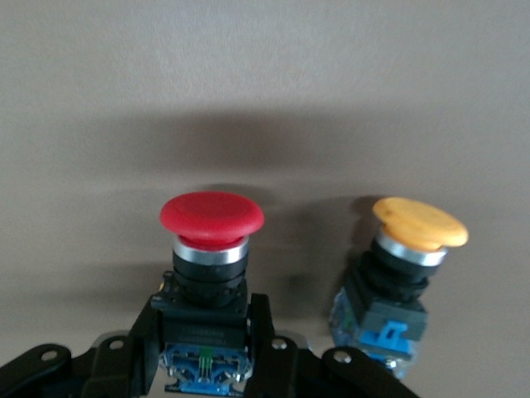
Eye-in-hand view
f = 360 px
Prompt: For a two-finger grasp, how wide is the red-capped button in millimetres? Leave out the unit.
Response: 39

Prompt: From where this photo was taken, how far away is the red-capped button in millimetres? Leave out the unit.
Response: 134

